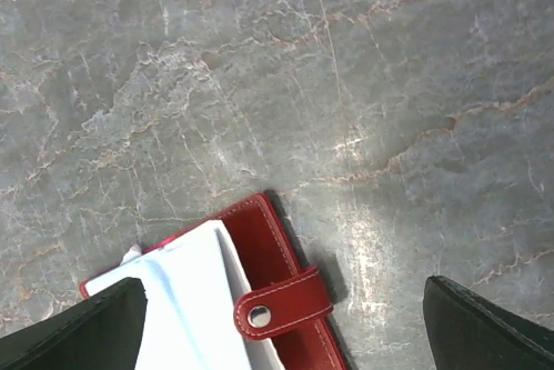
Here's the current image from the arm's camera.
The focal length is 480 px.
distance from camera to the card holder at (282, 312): 202 mm
